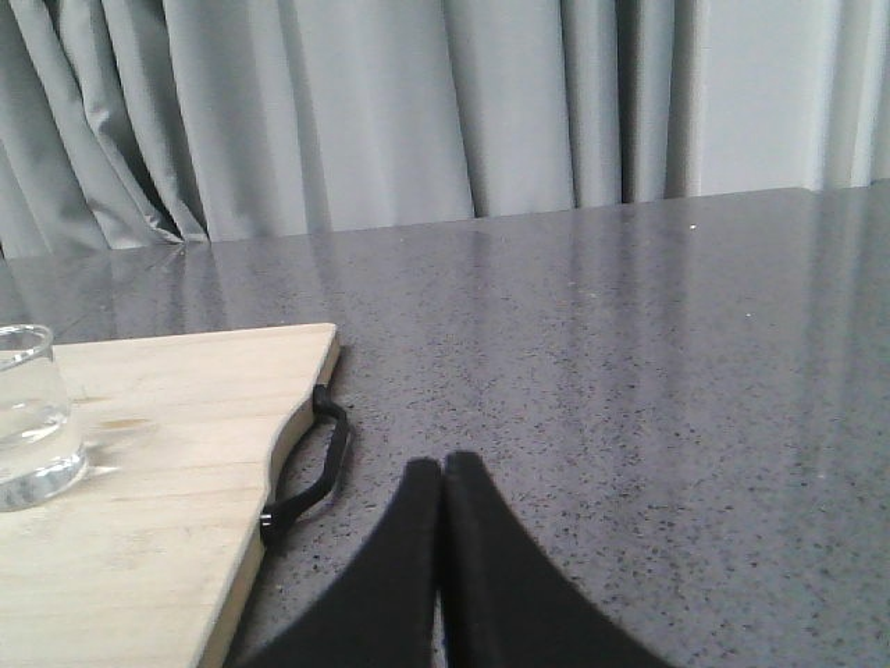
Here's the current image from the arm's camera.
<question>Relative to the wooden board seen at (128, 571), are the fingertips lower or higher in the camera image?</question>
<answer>In the camera image, the fingertips appear higher than the wooden board seen at (128, 571).</answer>
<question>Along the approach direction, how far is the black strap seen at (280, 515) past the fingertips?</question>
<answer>119 millimetres ahead.</answer>
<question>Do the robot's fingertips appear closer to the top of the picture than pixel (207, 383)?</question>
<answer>No.</answer>
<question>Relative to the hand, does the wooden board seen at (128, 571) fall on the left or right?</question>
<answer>The wooden board seen at (128, 571)? left.</answer>
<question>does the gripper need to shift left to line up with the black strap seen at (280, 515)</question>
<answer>yes</answer>
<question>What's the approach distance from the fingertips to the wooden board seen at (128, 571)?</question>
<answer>87 millimetres along the approach axis.</answer>
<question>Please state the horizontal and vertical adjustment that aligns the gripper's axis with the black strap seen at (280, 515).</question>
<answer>Shift 63 millimetres to the left and 90 millimetres down.</answer>
